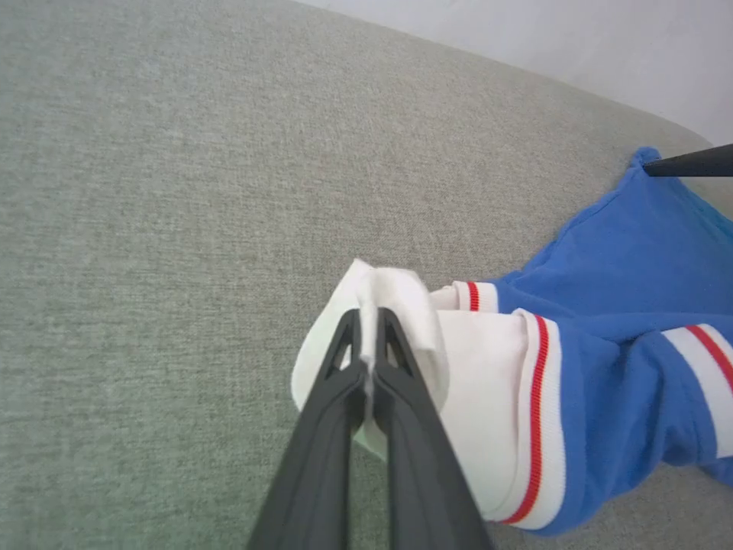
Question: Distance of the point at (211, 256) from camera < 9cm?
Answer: no

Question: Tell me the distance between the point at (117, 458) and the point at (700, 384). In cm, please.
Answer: roughly 19.5cm

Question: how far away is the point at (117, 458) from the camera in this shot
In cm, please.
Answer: roughly 10.9cm

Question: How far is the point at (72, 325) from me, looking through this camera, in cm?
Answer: roughly 11.9cm

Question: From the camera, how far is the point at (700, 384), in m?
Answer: roughly 0.131m

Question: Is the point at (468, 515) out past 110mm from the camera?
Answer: no

